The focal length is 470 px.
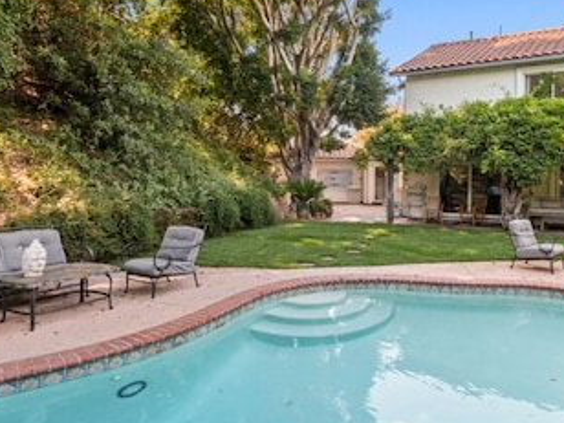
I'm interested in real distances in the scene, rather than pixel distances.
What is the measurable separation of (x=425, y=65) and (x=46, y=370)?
52.3 ft

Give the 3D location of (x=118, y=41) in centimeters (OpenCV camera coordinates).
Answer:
(-381, -412, 1151)

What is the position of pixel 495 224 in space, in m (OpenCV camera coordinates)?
(7.40, 0.44, 15.18)

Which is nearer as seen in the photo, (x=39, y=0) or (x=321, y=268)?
(x=321, y=268)

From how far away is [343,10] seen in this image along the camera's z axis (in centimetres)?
1588

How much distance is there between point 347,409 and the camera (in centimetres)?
461

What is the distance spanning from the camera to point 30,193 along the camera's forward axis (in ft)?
30.4

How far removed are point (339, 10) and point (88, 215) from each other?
36.9ft

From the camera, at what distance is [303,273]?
871 centimetres

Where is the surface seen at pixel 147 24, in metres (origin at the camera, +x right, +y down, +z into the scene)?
(-4.69, -6.77, 17.05)

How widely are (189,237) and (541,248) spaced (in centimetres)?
662

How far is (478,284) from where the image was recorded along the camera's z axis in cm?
768

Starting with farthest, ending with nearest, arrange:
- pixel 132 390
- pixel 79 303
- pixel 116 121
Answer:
pixel 116 121, pixel 79 303, pixel 132 390

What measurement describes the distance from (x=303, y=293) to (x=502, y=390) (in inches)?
150

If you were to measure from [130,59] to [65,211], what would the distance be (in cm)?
469

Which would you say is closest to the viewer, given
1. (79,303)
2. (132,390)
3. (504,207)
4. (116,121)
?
(132,390)

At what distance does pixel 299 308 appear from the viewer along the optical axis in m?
7.38

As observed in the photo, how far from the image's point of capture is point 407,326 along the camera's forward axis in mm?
6689

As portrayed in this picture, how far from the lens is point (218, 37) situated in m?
16.4

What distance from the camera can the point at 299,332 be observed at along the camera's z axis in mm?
6560

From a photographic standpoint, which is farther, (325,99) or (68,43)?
(325,99)

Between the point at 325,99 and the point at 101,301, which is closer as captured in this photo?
the point at 101,301

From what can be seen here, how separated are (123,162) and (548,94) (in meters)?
13.3
